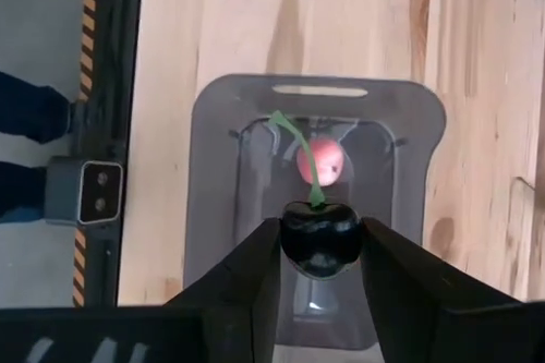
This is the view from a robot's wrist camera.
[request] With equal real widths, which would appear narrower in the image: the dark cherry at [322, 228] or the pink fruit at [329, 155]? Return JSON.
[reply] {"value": "the pink fruit"}
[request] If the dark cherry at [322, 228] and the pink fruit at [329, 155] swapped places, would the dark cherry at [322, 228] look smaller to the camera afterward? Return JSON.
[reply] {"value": "yes"}
